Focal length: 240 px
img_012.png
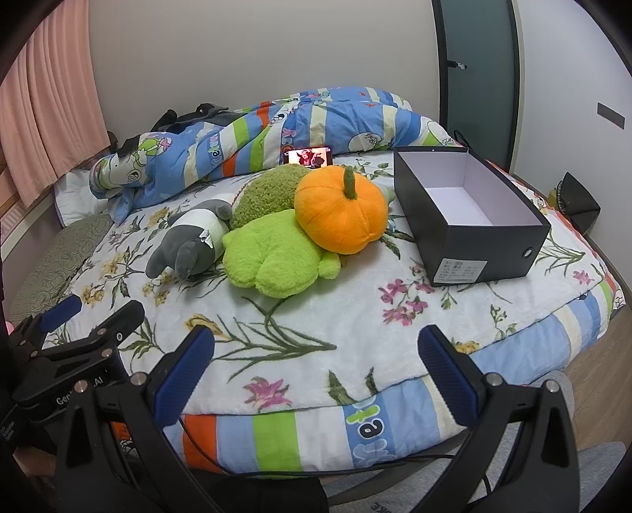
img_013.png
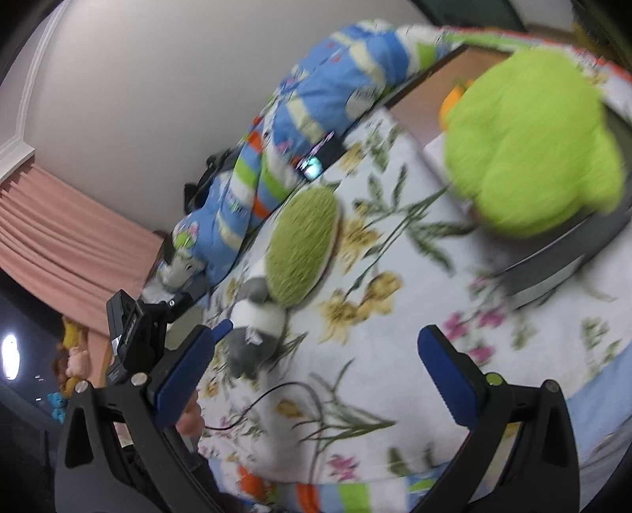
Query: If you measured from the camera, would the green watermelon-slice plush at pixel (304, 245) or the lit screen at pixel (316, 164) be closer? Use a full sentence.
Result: In the comparison between the green watermelon-slice plush at pixel (304, 245) and the lit screen at pixel (316, 164), the closer to the camera is the green watermelon-slice plush.
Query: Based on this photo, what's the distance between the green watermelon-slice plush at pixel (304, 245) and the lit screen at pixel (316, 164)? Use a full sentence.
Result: The estimated distance from the lit screen at pixel (316, 164) to the green watermelon-slice plush at pixel (304, 245) is 34.3 centimetres.
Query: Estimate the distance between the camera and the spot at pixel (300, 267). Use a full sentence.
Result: From where the picture was taken, the spot at pixel (300, 267) is about 40.4 centimetres away.
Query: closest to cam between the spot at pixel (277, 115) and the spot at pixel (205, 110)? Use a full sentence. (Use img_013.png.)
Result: The spot at pixel (277, 115) and the spot at pixel (205, 110) differ in depth, and the closer of them is the spot at pixel (277, 115).
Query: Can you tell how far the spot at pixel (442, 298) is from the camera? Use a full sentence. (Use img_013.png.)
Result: From where the picture was taken, the spot at pixel (442, 298) is about 25.5 centimetres away.
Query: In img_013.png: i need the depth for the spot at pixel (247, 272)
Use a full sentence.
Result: The distance from the camera to the spot at pixel (247, 272) is 76.4 centimetres.
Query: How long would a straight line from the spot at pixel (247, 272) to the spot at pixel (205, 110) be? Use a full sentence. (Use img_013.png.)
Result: The actual distance between the spot at pixel (247, 272) and the spot at pixel (205, 110) is close to 92.9 centimetres.
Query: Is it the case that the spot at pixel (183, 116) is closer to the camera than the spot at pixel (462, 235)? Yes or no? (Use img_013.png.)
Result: no
